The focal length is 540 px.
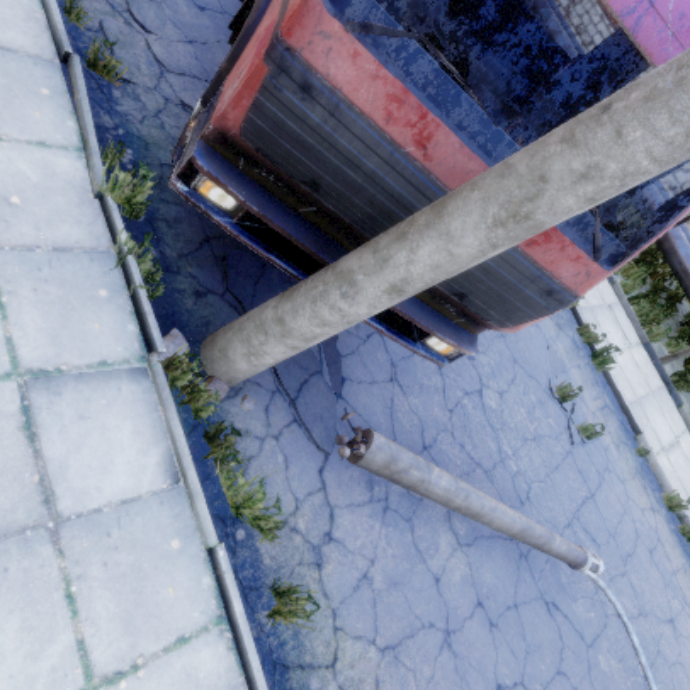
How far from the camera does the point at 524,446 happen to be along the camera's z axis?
7.67 meters

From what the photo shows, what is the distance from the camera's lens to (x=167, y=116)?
546 centimetres

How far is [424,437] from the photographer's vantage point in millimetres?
6222

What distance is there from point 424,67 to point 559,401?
6.84 m

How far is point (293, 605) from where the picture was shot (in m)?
3.98

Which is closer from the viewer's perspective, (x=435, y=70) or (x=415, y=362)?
(x=435, y=70)

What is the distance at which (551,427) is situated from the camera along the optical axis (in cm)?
843

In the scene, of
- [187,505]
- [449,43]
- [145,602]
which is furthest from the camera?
[449,43]

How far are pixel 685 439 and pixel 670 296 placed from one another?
17.3 ft

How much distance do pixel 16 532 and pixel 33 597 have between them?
39cm

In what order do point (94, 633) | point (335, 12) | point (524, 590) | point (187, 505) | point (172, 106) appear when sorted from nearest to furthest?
1. point (335, 12)
2. point (94, 633)
3. point (187, 505)
4. point (172, 106)
5. point (524, 590)

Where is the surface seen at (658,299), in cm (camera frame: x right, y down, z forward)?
(816, -119, 1575)

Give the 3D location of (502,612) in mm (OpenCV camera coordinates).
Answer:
(1587, 2788, 5913)

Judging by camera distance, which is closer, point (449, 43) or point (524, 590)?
point (449, 43)

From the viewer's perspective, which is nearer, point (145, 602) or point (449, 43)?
point (145, 602)

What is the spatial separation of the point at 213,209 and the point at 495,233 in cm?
193

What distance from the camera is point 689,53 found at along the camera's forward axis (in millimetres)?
2351

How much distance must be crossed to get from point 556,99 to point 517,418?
173 inches

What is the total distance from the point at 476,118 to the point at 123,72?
3534 millimetres

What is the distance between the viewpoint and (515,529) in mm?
6223

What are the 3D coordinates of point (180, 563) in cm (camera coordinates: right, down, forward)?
(-117, 154, 369)

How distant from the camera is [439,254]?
3.04m

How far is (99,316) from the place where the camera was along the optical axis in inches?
157
